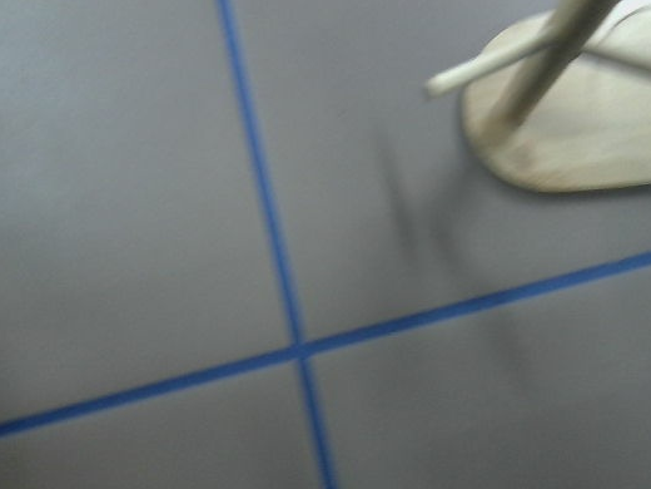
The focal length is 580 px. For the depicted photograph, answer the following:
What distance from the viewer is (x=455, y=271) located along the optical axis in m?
0.416

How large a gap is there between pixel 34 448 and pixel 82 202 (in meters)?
0.180

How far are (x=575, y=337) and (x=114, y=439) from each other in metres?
0.332

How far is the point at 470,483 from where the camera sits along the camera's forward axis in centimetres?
39.6

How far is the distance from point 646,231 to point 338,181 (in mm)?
224

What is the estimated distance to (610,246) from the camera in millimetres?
411

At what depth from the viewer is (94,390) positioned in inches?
16.62

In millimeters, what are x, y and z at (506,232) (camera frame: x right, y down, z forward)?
(130, -9, 417)

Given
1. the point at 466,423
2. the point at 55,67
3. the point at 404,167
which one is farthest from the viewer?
the point at 55,67

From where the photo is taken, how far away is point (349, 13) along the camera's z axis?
1.469 ft

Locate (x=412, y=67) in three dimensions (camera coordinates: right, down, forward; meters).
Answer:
(0.066, -0.134, 0.439)

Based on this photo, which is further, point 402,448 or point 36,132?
point 36,132

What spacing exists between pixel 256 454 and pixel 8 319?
0.208m

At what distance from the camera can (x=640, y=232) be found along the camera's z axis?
411 millimetres

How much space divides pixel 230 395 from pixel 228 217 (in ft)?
0.421

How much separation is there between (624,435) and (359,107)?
0.297 meters

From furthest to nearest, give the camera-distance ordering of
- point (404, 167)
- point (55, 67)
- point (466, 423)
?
point (55, 67) > point (404, 167) > point (466, 423)

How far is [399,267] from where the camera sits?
0.419 m

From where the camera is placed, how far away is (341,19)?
0.448 metres

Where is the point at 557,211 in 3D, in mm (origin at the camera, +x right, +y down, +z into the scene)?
(168, -24, 417)

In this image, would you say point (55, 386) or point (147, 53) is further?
point (147, 53)

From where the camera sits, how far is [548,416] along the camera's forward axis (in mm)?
398
